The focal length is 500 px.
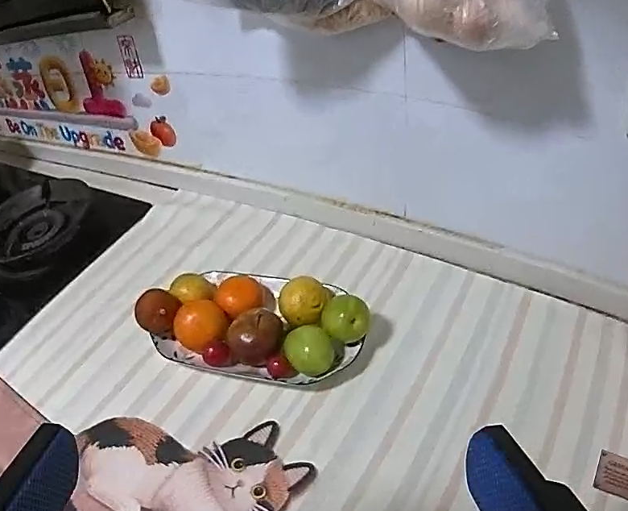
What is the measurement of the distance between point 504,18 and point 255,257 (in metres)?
0.488

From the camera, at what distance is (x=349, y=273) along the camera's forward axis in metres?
0.692

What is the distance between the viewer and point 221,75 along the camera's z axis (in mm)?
693

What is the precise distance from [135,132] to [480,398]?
0.743 meters

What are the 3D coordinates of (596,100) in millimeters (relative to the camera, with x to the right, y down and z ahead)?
(304, -169, 455)

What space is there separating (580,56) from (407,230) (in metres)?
0.347

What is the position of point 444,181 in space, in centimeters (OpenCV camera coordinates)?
(16.9, -9.6, 62.9)

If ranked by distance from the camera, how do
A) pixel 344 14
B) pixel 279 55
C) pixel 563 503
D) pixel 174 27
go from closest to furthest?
pixel 563 503
pixel 344 14
pixel 279 55
pixel 174 27

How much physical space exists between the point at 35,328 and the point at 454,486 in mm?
613

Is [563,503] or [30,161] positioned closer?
[563,503]

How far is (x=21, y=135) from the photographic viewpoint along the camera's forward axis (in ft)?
3.625

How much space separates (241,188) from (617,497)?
0.704 meters

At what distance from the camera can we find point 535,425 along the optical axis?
492 mm

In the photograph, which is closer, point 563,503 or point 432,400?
point 563,503

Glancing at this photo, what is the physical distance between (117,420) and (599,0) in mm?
701

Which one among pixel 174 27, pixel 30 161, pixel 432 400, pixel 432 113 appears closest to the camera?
pixel 432 400

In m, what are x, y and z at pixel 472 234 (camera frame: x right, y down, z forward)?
(0.217, -0.030, 0.660)

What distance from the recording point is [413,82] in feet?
1.838

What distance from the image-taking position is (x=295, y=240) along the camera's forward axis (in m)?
0.756

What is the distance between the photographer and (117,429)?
527mm

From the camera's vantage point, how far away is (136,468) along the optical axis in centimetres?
48.7

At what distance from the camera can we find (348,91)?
2.014 ft

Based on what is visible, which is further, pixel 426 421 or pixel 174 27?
pixel 174 27
